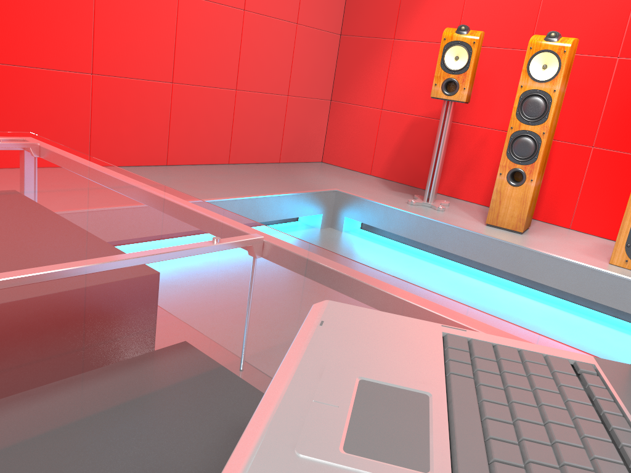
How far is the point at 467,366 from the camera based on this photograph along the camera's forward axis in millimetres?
397

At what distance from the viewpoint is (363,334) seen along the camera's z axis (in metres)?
0.42

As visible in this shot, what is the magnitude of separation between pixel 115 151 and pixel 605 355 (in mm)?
2664

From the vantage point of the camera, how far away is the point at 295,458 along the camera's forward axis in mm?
274

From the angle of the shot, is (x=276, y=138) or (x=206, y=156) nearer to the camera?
(x=206, y=156)

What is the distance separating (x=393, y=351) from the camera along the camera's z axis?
15.9 inches

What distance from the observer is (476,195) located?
3676 mm

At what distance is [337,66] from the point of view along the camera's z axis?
430cm

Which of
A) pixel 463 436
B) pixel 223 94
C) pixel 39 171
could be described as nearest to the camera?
pixel 463 436

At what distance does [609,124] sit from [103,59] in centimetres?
283

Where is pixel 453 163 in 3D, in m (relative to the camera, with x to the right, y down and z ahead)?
(0.95, -0.50, 3.76)

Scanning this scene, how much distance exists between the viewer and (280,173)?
370 cm

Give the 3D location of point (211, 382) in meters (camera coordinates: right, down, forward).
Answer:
(-0.07, 0.10, 0.36)

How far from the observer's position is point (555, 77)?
2762 millimetres

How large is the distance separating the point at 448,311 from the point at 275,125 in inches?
142

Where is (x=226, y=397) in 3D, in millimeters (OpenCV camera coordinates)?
(-57, 103, 351)

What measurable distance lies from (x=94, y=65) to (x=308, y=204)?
54.7 inches

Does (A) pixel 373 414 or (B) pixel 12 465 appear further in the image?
(A) pixel 373 414

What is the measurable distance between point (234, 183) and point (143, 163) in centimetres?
58

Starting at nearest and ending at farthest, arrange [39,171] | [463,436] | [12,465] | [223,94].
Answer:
[12,465] → [463,436] → [39,171] → [223,94]

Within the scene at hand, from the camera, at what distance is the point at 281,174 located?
145 inches

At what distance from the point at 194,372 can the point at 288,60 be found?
12.4ft

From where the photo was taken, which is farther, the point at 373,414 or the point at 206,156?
the point at 206,156
